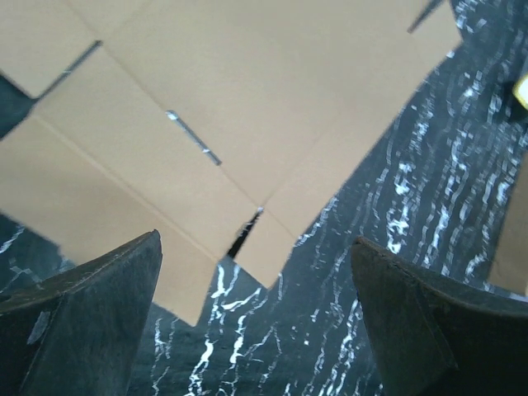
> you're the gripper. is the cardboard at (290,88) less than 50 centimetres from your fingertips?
yes
